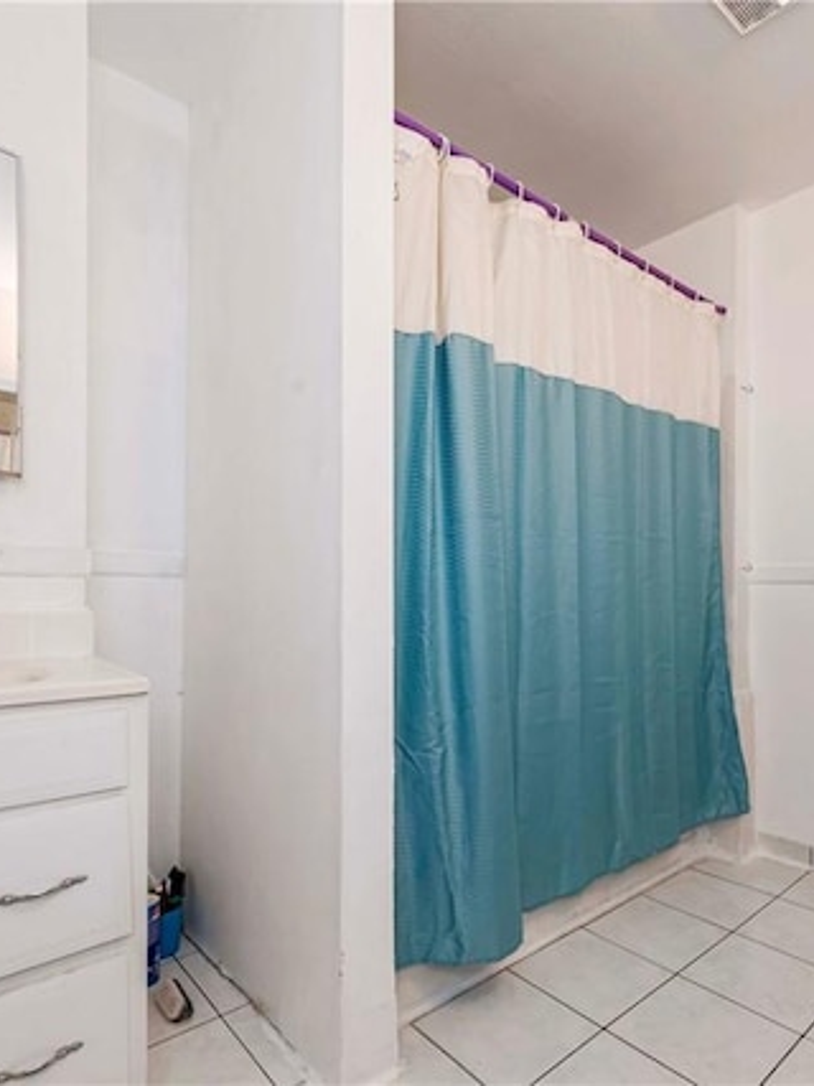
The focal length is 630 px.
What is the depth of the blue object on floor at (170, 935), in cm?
147.9
